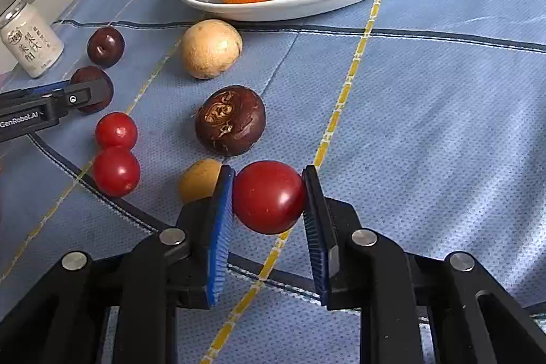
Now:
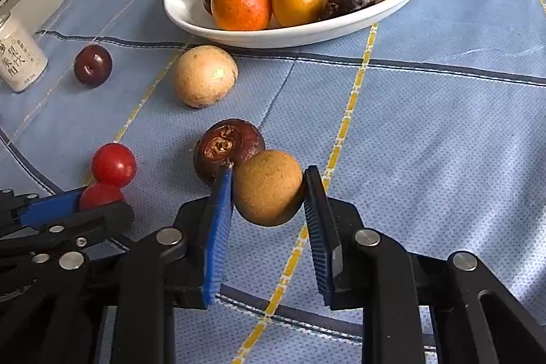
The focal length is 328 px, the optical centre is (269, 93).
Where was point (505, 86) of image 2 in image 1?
[511, 52]
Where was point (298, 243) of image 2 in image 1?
hidden
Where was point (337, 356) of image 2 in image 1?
[329, 325]
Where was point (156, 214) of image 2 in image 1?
[159, 180]
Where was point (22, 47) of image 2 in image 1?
[38, 34]
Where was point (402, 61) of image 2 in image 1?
[405, 30]
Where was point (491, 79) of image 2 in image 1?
[495, 46]
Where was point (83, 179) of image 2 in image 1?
[91, 151]
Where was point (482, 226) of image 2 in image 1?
[486, 191]
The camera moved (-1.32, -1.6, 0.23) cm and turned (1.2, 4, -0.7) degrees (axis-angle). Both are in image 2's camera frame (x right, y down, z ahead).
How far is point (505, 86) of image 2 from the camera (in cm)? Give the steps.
In image 1: (511, 52)
Lens distortion: too large to triangulate
Depth by eye ≈ 17.3 cm
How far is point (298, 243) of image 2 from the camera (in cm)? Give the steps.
In image 1: hidden, so can't triangulate
Depth by eye ≈ 14.8 cm
